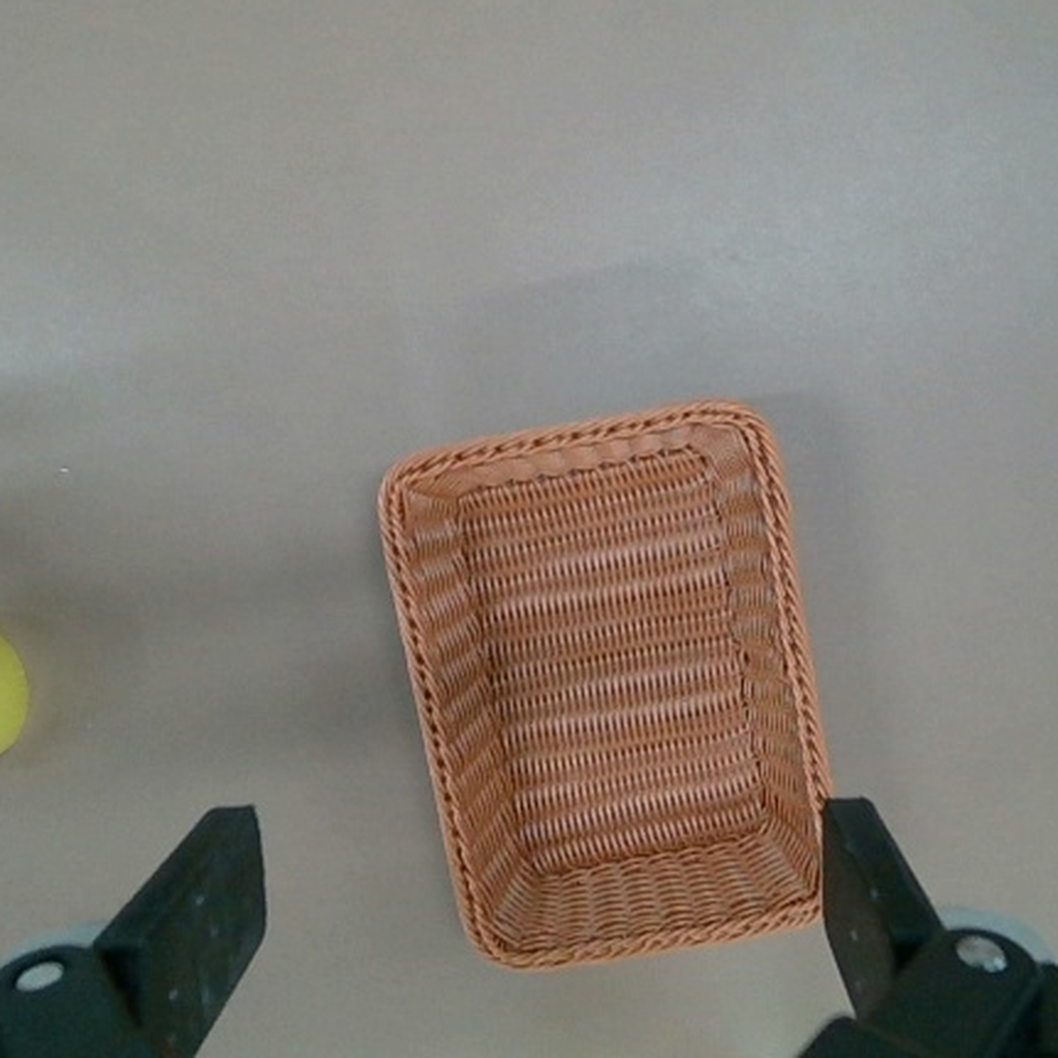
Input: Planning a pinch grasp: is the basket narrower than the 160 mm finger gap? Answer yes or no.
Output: no
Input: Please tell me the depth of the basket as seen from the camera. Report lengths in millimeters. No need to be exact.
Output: 631
